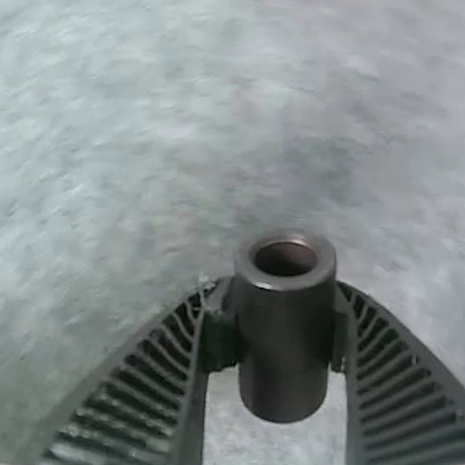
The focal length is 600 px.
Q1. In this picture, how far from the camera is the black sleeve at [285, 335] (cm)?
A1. 11.4 cm, roughly.

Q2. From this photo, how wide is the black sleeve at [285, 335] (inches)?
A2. The black sleeve at [285, 335]: about 0.8 in.

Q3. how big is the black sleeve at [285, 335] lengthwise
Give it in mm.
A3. I'd say 41 mm.

